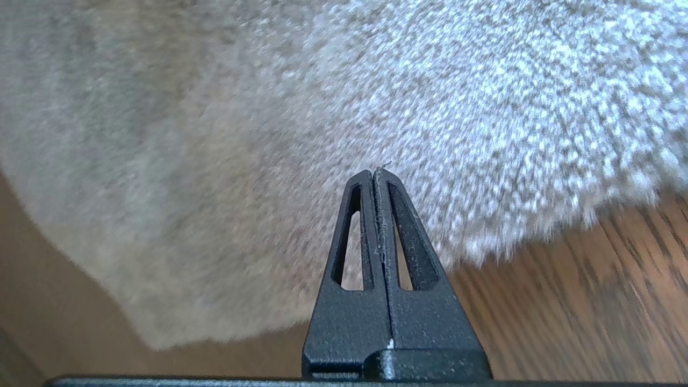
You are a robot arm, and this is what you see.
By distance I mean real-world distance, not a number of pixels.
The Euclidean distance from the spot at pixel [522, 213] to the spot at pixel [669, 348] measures 0.07 meters.
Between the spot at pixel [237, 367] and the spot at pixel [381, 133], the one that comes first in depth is the spot at pixel [381, 133].
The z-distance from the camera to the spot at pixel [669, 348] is 0.12 meters.
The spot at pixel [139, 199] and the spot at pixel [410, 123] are 0.17 meters apart.
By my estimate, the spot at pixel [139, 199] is 0.21 meters from the camera.
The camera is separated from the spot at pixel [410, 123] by 0.12 meters.
